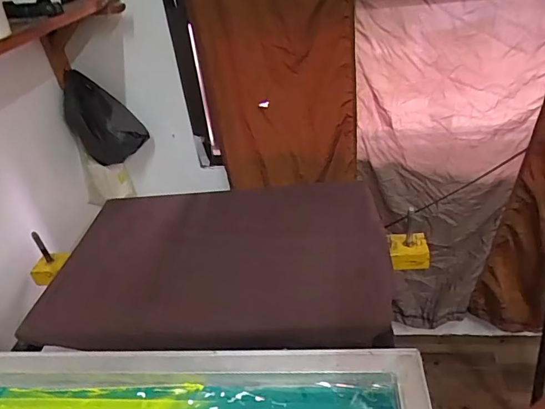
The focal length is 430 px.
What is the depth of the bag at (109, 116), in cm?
112.6
